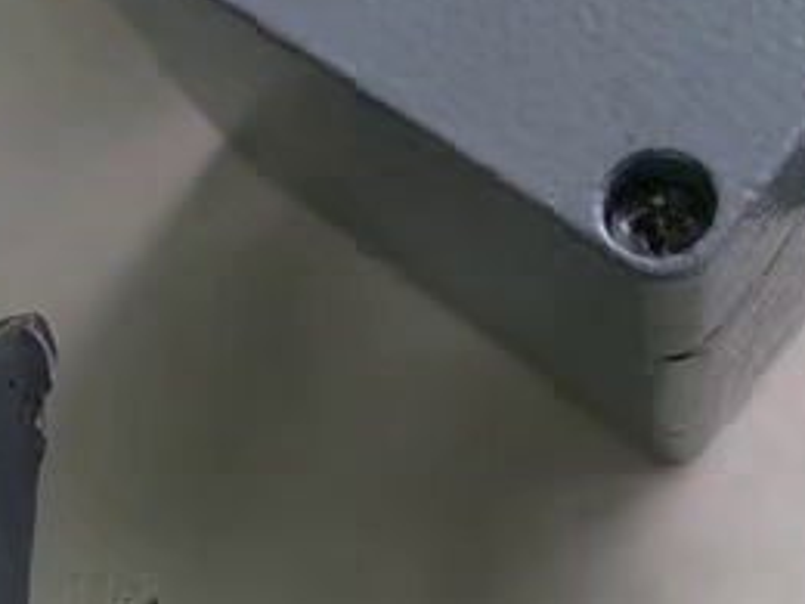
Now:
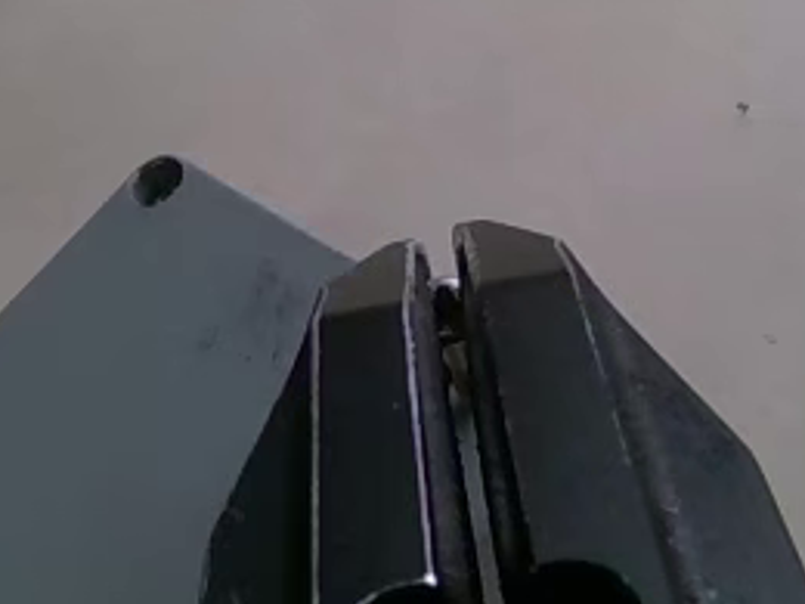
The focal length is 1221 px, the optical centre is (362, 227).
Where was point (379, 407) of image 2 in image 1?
on the gripper
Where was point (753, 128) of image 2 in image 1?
out of view
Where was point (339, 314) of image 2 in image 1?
on the gripper
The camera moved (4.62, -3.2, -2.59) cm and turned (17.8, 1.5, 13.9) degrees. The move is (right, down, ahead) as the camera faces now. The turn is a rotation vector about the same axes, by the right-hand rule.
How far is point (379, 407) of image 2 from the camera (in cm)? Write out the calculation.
Same point in image 1: it moves with the camera, so can't triangulate
Estimated depth ~ 7.7 cm
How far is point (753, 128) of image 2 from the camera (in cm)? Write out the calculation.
Same point in image 1: out of view, so can't triangulate
Estimated depth ~ 19.3 cm
